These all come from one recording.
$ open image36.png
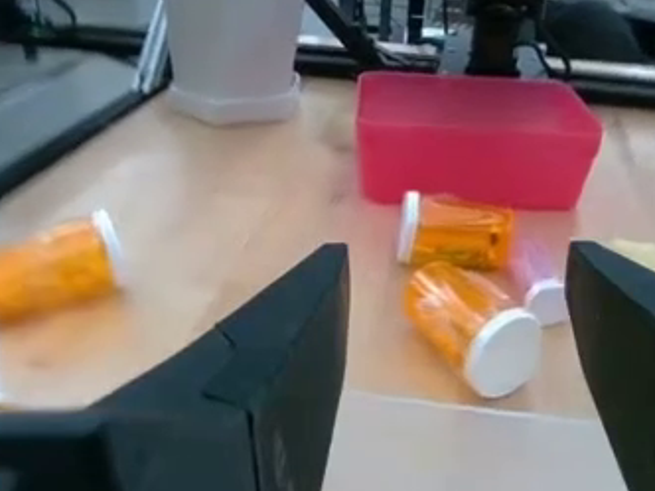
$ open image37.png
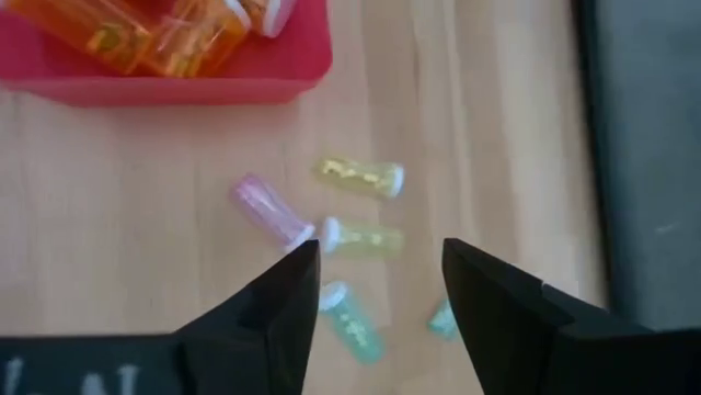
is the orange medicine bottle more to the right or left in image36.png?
right
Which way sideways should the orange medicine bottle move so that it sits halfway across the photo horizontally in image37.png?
right
